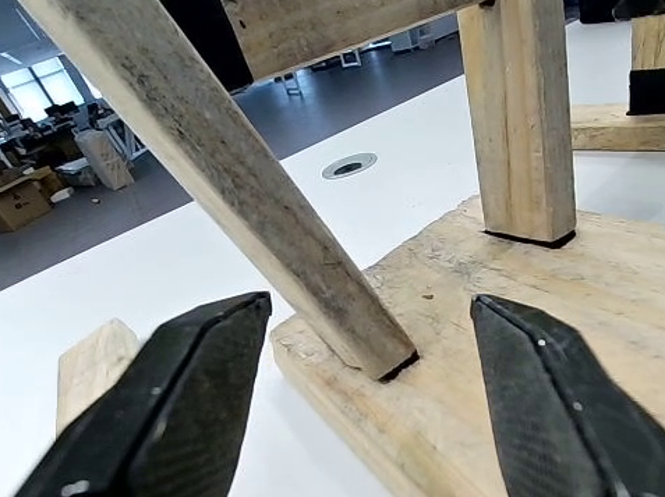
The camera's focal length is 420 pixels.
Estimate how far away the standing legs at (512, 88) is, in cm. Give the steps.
True span ≈ 3.8 cm
Opposite edges: (467, 91), (567, 85)
Span in pixels = √((567 − 467)² + (91 − 85)²) = 100 px
Distance from the camera = focal length × true span / span in pixels = 420 × 3.8 / 100 = 16.0 cm
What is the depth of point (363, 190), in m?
0.365
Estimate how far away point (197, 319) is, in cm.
7.6
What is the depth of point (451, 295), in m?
0.170
